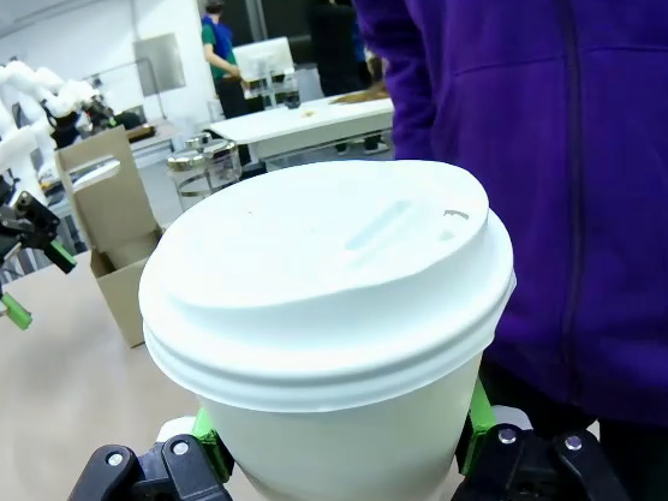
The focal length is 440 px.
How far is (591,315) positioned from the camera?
0.221m

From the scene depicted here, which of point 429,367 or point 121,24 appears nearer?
point 429,367

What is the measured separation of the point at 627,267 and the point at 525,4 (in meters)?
0.150

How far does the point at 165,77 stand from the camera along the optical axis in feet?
15.739

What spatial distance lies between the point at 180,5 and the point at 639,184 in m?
5.698

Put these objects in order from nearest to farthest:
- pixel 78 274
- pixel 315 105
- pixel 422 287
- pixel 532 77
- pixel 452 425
pixel 422 287
pixel 452 425
pixel 532 77
pixel 78 274
pixel 315 105

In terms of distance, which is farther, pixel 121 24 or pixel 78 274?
pixel 121 24

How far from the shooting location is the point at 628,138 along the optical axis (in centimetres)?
17.6

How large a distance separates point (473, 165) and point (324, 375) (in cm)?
23.1

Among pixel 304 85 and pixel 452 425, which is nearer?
pixel 452 425

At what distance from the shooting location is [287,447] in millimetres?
83

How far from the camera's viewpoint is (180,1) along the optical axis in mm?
4569

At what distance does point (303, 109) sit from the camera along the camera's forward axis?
1778 millimetres

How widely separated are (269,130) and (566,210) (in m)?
1.378

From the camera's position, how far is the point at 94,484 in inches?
2.98

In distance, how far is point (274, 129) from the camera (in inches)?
59.32

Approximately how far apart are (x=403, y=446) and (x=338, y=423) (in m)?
0.019

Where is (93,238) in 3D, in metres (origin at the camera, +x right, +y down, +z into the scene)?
(-0.277, -0.016, 0.453)

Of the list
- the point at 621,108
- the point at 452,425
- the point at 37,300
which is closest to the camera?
the point at 452,425

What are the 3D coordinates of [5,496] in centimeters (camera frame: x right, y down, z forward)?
(-28.5, 21.3, 25.7)

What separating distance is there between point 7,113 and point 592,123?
214.5 cm

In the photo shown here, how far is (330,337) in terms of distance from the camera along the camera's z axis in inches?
2.65

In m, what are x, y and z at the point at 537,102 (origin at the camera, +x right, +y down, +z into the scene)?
(0.110, -0.080, 0.210)
